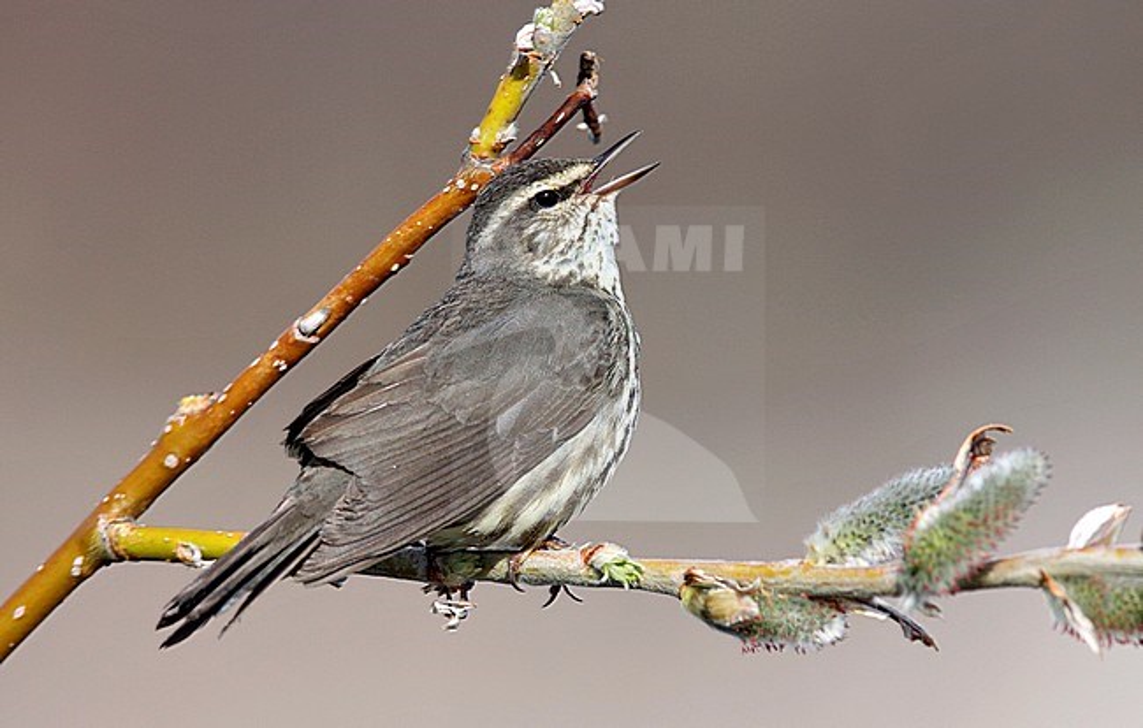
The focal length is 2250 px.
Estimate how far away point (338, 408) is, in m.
0.394
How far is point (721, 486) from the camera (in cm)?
59.7
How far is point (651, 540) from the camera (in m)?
0.610
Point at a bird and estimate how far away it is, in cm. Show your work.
Position in the image: (461, 403)
Edges: (169, 646), (655, 164)
Size in pixels = √((655 - 169)² + (646 - 164)²) = 684 px
Real size ≈ 12.4 cm
Distance = focal length · real size / size in pixels = 2250 · 12.4 / 684 = 40.8 cm
